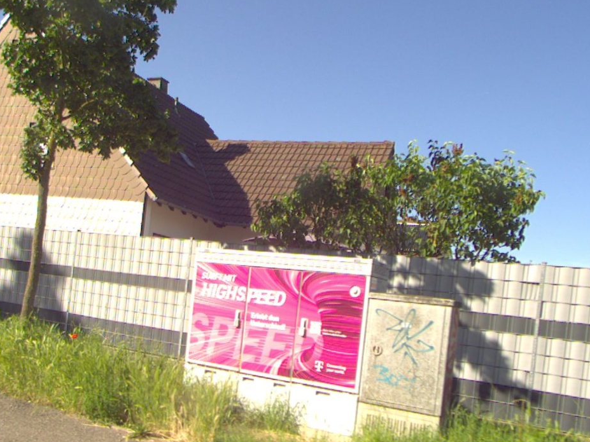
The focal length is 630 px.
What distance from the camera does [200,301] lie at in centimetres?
663

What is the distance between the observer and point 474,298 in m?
7.86

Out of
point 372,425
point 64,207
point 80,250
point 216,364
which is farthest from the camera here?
point 64,207

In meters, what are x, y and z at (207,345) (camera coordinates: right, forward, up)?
(-0.94, 6.53, -1.27)

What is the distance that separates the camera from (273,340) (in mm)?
6195

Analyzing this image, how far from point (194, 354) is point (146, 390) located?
1.27 metres

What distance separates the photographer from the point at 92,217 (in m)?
15.1

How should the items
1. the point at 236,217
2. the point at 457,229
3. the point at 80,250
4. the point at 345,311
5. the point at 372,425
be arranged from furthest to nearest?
the point at 236,217 → the point at 80,250 → the point at 457,229 → the point at 345,311 → the point at 372,425

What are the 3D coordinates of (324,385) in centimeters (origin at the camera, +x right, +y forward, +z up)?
(27, 587, -150)

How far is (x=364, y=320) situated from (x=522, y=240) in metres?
3.42

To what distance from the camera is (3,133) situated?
16367mm

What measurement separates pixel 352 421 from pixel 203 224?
44.2ft

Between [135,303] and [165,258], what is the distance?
945 mm

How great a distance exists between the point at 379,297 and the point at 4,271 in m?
8.67

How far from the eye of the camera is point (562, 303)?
291 inches

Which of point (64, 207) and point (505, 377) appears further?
point (64, 207)

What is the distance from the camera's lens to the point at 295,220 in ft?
29.8

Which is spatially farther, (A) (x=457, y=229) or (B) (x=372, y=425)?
(A) (x=457, y=229)

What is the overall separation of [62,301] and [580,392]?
27.1ft

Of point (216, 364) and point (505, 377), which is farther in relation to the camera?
point (505, 377)

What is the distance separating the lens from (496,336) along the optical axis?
7.67m

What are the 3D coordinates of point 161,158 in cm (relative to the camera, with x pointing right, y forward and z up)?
(-192, 901, 86)

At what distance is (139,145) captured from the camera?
25.4 ft
